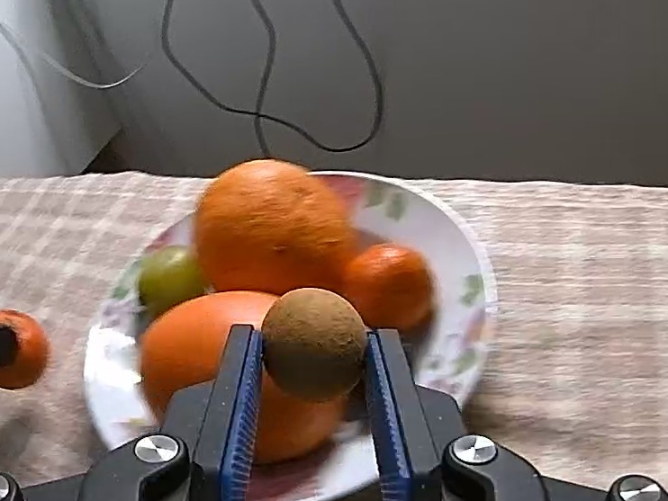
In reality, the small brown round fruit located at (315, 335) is two centimetres wide.
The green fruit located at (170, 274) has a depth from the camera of twenty-four centimetres.
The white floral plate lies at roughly twenty-seven centimetres from the camera.
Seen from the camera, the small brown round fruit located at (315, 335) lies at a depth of twelve centimetres.
